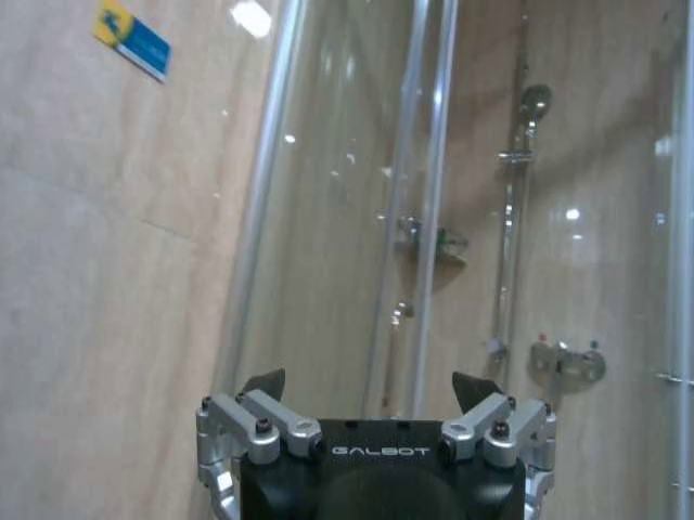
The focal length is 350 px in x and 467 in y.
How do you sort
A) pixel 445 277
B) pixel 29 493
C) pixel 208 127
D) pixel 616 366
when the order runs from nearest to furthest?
pixel 29 493 → pixel 208 127 → pixel 616 366 → pixel 445 277

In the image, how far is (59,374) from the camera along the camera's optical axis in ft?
1.76

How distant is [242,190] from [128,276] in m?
0.28

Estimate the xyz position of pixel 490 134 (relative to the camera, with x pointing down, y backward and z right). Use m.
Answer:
(-0.368, -1.327, 0.527)

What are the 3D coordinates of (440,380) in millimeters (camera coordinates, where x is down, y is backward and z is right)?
(289, -1171, 298)

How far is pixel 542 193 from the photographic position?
118.7 centimetres

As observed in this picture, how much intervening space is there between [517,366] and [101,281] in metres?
1.08

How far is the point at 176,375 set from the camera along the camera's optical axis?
0.66m

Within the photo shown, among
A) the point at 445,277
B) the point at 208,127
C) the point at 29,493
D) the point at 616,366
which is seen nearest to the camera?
the point at 29,493

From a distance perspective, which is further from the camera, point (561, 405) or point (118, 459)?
point (561, 405)

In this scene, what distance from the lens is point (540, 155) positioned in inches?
47.84

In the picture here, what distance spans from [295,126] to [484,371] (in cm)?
79.2

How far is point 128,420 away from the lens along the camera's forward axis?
599 millimetres

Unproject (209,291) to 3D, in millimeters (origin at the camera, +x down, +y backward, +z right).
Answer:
(42, -727, -291)

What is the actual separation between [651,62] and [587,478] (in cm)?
95.3

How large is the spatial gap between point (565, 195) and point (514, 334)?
385mm

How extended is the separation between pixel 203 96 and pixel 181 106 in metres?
0.05

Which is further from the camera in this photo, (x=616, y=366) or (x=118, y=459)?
(x=616, y=366)

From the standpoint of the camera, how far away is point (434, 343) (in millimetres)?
1212

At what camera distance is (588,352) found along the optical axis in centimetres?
100.1

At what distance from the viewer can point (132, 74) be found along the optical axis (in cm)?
64.3

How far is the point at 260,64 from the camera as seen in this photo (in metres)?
0.86

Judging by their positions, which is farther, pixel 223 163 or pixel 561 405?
pixel 561 405
